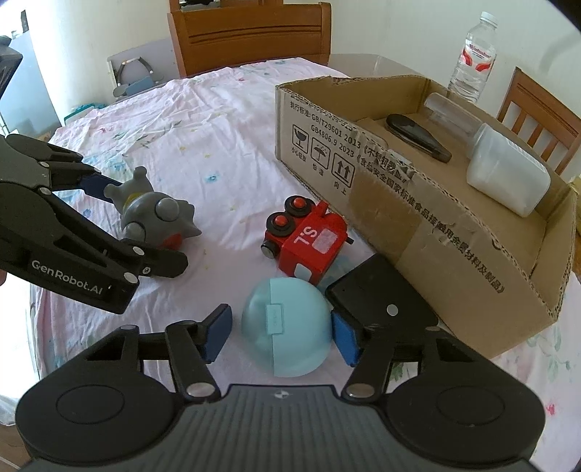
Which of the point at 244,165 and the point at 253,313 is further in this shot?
the point at 244,165

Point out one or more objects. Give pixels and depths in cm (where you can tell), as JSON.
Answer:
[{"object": "open cardboard box", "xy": [418, 203], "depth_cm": 13.5}, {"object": "black case", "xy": [418, 136], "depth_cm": 25.2}, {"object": "white bottle", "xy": [508, 178], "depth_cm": 18.8}, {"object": "light blue egg-shaped case", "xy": [287, 327], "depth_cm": 12.4}, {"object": "water bottle", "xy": [472, 58]}, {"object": "flat black square", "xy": [381, 309], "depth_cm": 15.9}]

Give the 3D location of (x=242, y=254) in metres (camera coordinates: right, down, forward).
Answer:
(-0.029, 0.003, 0.189)

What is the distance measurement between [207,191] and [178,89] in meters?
0.26

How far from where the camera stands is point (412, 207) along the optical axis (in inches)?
5.52

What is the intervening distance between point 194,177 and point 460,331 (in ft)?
0.82

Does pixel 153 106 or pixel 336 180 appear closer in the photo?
pixel 336 180

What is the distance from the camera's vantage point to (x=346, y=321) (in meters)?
0.11

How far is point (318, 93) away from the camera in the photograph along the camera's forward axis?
0.22 metres

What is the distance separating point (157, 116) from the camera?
0.30 metres

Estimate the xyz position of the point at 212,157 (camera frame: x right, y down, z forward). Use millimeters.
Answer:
(-69, -92, 252)

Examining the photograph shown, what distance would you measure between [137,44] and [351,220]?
173.6 centimetres

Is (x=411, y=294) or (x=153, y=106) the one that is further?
(x=153, y=106)

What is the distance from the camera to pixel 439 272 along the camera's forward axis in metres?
0.14

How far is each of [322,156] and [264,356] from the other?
0.14 meters

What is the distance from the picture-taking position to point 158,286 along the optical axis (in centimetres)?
17.2

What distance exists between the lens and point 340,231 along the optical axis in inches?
6.71

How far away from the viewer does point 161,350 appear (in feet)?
0.27
